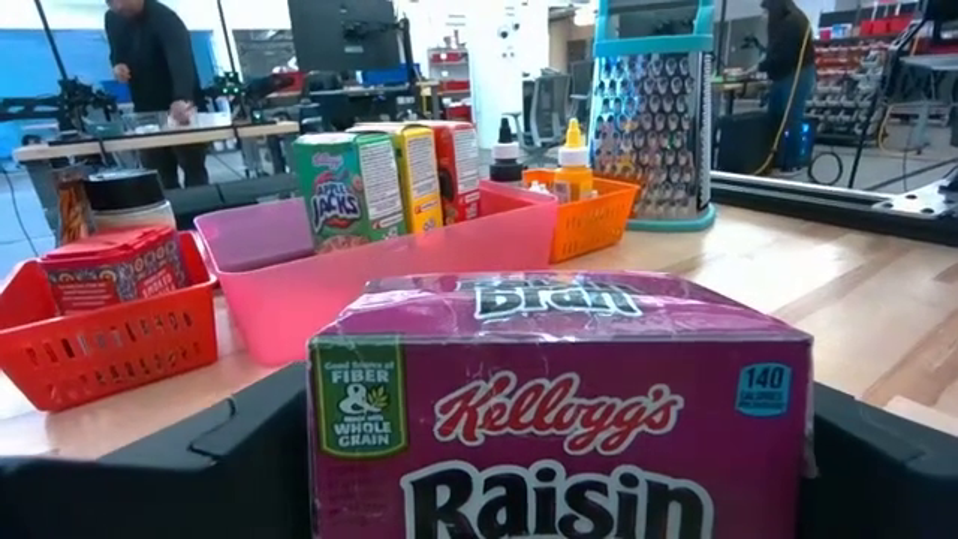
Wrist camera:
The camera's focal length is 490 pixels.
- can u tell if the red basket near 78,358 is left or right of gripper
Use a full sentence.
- In this image, the red basket near 78,358 sits on the gripper's left.
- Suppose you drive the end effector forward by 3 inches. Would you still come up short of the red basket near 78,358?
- yes
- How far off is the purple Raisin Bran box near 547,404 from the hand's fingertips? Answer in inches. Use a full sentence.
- Right now, the purple Raisin Bran box near 547,404 is 1.9 inches from the gripper tips.
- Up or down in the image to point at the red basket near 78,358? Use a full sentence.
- Judging by the wrist camera, the tool tip reaches alignment with the red basket near 78,358 by moving down.
